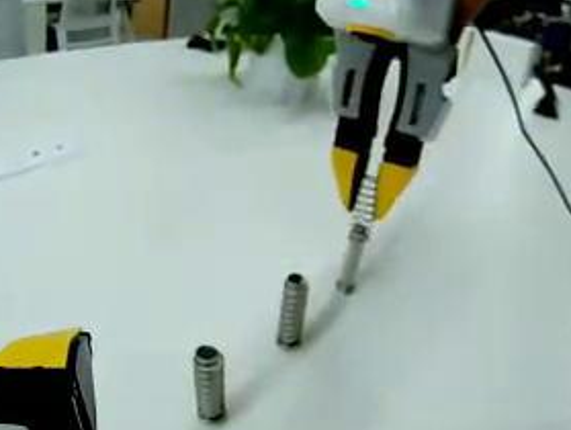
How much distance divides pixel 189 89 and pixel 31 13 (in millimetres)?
2264

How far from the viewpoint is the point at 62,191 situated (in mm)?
425

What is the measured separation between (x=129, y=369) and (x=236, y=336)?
79mm

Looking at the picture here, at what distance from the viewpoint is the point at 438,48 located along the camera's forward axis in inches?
9.67

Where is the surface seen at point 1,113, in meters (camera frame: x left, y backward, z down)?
(0.465, -0.579, -0.137)

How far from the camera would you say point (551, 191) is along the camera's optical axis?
55.6 centimetres

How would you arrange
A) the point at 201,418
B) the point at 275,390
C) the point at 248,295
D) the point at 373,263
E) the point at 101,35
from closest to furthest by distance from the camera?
the point at 201,418 → the point at 275,390 → the point at 248,295 → the point at 373,263 → the point at 101,35

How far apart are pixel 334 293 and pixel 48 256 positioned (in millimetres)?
244

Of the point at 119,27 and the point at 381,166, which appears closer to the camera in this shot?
the point at 381,166

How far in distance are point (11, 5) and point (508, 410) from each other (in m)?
1.525

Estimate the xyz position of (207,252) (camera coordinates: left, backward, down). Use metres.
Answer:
(0.068, -0.376, 0.034)

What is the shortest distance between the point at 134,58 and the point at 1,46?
0.550 m

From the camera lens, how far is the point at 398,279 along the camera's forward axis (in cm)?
36.8

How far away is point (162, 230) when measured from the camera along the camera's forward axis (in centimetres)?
39.5

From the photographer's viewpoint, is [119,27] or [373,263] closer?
[373,263]

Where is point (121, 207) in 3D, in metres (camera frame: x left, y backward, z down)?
(0.165, -0.417, -0.002)

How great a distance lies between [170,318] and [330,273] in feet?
0.462

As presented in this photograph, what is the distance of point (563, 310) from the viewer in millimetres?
332

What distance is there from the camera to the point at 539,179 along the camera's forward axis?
58.7 centimetres

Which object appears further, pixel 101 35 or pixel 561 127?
pixel 101 35

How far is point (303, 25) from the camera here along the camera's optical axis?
26.44 inches

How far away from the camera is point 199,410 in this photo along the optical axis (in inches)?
9.11

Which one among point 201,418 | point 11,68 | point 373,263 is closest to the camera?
point 201,418
